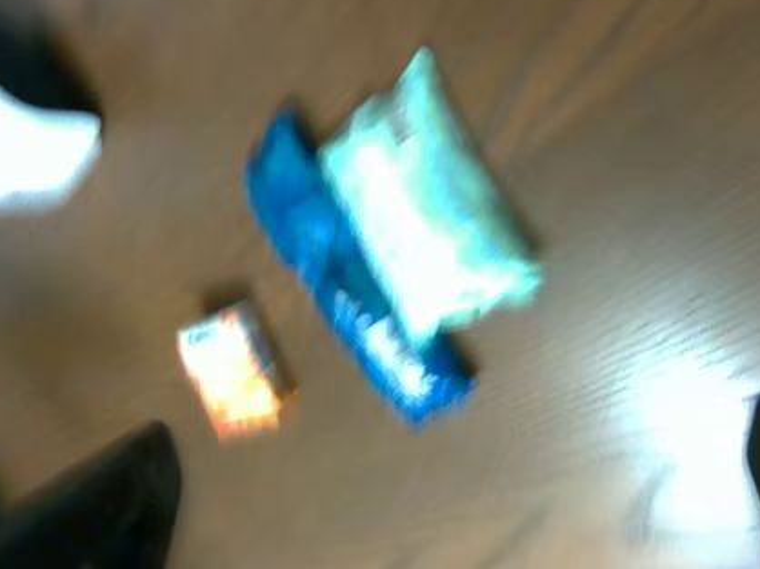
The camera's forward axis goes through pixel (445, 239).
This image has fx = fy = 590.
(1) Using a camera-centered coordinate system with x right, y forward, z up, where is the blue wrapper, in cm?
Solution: [-1.6, 32.4, -7.5]
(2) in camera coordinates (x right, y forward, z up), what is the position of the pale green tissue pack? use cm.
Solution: [-0.1, 29.1, -0.4]
